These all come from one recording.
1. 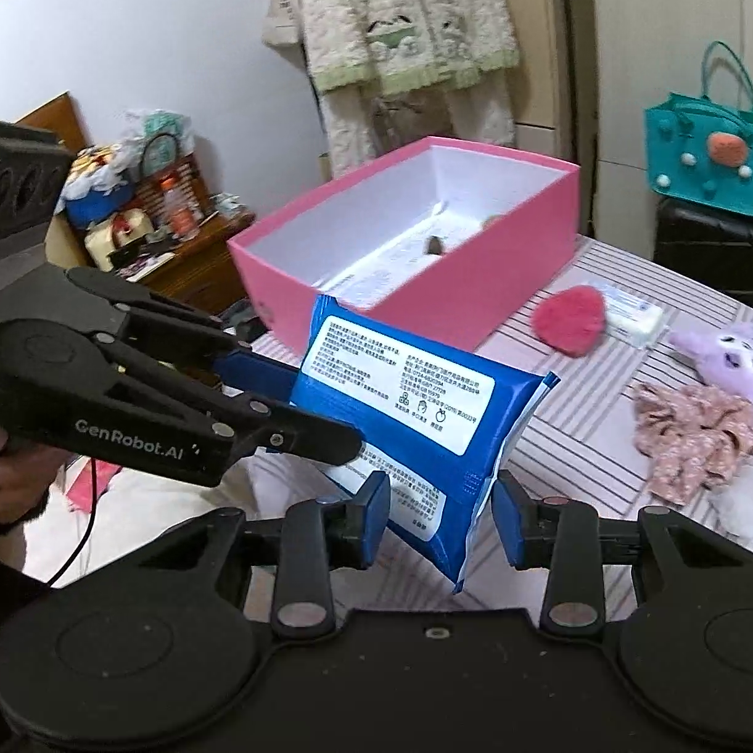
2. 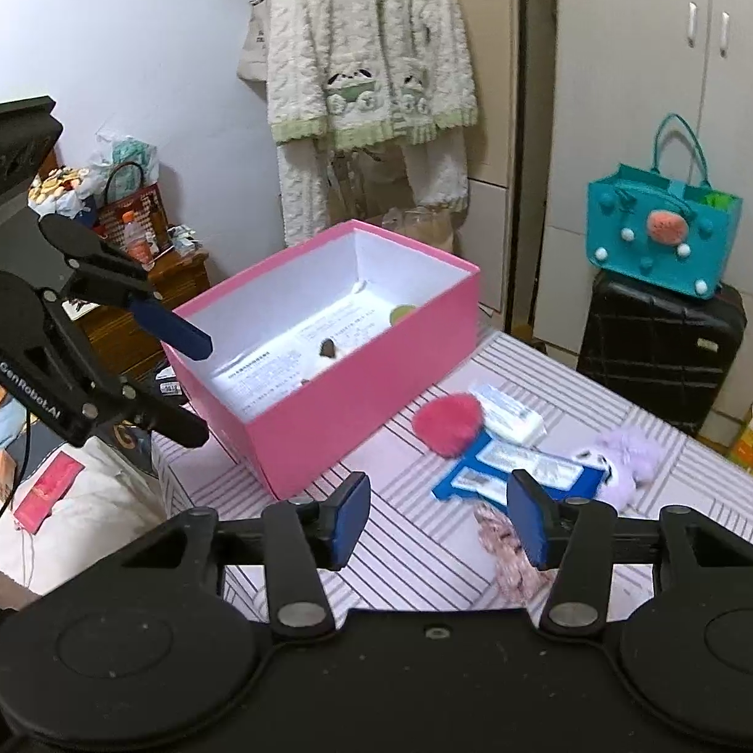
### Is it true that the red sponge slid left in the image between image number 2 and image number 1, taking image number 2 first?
no

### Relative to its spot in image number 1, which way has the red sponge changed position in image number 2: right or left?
left

